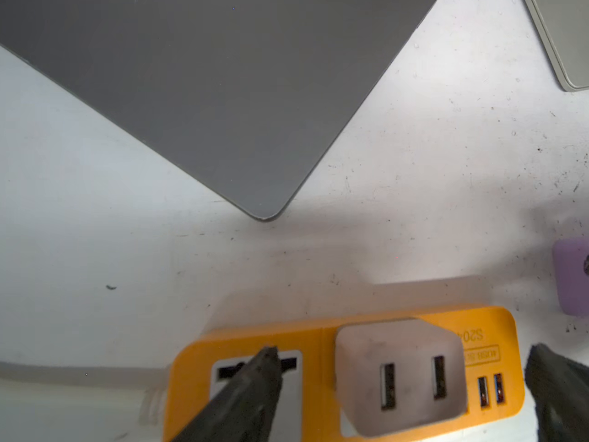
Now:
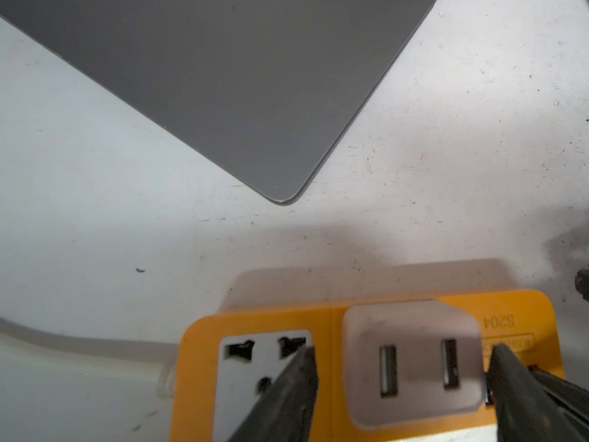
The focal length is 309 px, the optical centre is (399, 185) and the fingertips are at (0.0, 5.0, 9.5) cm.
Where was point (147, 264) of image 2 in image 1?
[118, 281]
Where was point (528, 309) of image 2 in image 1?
[493, 323]
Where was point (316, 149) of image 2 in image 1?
[299, 167]
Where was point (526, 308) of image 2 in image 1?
[492, 323]
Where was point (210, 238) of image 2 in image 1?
[188, 254]
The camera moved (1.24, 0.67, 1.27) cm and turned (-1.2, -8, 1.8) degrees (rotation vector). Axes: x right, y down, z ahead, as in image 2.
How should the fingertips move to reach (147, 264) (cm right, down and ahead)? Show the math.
Same point in image 1: (118, 281)
Lens distortion: small
With the camera's turn undone = (118, 281) rotated by (1.2, 8, -1.8) degrees = (192, 272)
Disparity in x = 192 - 147 = 45 px
Pixels from centre = 192 - 399 = -207 px
Depth = (focal length * move right - pixels from centre * move ahead) / disparity = (309 * 1.24 - (-207) * 1.27) / 45 = (383.16 - (-262.89)) / 45 = 646.05 / 45 = 14.4 cm
Right of the camera ≈ -11.8 cm
Down from the camera ≈ 3.5 cm
Offset = (right, down, depth) - fingertips = (-11.8, 3.5, 14.4) - (0.0, 5.0, 9.5) = (-11.8, -1.5, 4.9) cm
Would the fingertips close on that exact spot? no
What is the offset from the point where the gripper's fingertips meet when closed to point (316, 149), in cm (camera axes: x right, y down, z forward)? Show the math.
Same point in image 1: (299, 167)
Lens distortion: small
With the camera's turn undone = (299, 167) rotated by (1.2, 8, -1.8) degrees = (344, 164)
Disparity in x = 344 - 316 = 28 px
Pixels from centre = 344 - 399 = -55 px
Depth = (focal length * move right - pixels from centre * move ahead) / disparity = (309 * 1.24 - (-55) * 1.27) / 28 = (383.16 - (-69.85)) / 28 = 453.01 / 28 = 16.2 cm
Right of the camera = (x - centre x) * depth / focal length = (316 - 399) * 16.2 / 309 = -4.4 cm
Down from the camera = (y - centre y) * depth / focal length = (149 - 185) * 16.2 / 309 = -1.9 cm
Offset = (right, down, depth) - fingertips = (-4.4, -1.9, 16.2) - (0.0, 5.0, 9.5) = (-4.4, -6.9, 6.7) cm
Would the fingertips close on that exact spot? no
